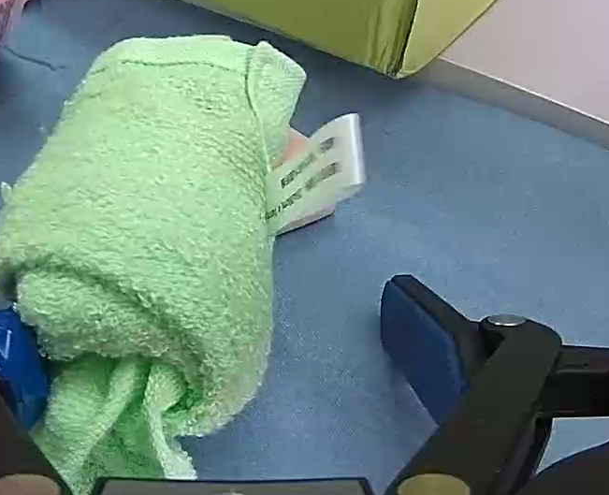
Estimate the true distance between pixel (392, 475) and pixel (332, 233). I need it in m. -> 0.068
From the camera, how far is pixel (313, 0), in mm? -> 201
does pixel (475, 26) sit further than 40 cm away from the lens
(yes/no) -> No
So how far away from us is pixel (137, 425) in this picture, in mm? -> 112
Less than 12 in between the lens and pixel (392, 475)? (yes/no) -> Yes
